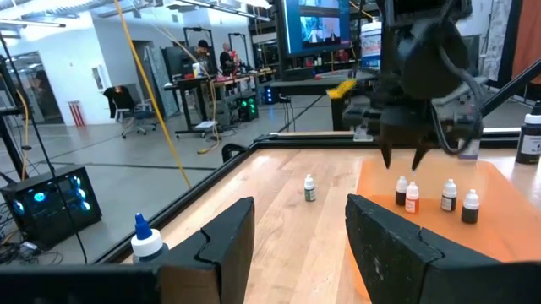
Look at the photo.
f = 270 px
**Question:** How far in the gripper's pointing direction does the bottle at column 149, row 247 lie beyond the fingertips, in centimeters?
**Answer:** Estimated 12.5 cm.

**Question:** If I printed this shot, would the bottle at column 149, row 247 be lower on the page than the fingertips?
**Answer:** Yes.

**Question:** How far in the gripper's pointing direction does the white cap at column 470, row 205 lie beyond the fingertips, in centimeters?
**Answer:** Estimated 22.7 cm.

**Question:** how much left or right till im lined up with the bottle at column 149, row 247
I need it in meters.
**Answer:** Roughly 0.133 m to the left for the bottle at column 149, row 247.

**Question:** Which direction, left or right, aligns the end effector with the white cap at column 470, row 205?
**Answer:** Hmm, right.

